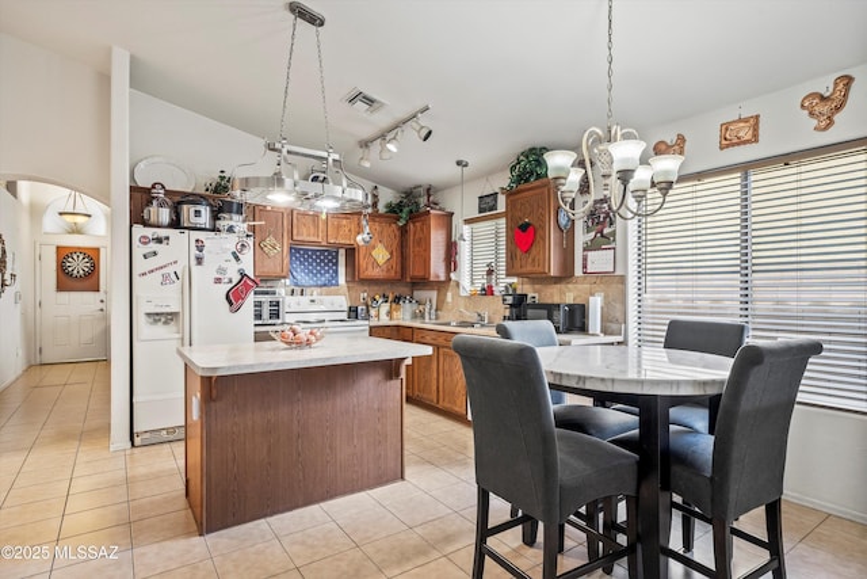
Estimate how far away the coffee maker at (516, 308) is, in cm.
425.8
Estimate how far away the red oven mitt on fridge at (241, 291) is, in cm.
413.5
